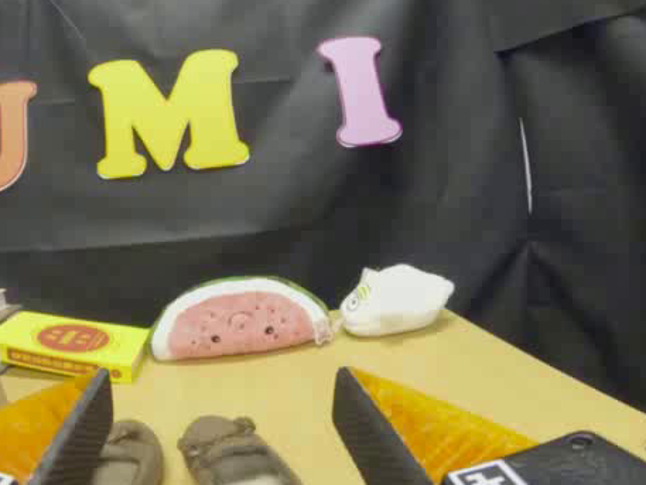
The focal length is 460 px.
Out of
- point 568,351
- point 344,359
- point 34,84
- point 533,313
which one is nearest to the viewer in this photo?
point 344,359

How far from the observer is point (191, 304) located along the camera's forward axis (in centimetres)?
72.8

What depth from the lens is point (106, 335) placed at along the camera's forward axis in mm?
713

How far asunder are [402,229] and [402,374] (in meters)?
0.566

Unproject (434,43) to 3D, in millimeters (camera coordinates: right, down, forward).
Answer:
(319, -582, 1076)

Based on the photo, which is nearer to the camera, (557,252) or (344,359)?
(344,359)

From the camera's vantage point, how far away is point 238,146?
1.023 m

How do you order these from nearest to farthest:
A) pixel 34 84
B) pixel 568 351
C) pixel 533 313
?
pixel 34 84 → pixel 568 351 → pixel 533 313

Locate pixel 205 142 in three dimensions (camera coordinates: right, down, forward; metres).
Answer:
(-0.269, -0.264, 1.006)

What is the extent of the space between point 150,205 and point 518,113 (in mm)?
984

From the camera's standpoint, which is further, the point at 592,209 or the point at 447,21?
the point at 447,21

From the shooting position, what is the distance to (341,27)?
1.035 m

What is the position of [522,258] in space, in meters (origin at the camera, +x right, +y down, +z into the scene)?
(0.557, 0.069, 1.184)

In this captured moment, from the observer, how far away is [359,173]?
1.097 m

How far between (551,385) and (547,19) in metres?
0.915

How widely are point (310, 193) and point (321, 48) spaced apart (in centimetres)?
41.1

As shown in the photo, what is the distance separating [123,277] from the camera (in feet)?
3.237

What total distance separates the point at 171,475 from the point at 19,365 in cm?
41.0

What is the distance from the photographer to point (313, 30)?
3.363ft

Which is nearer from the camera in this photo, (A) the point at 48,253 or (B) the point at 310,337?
(B) the point at 310,337

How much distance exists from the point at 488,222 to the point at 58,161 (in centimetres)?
109.6

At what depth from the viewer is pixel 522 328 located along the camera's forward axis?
3.972ft

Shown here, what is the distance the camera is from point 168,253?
39.62 inches
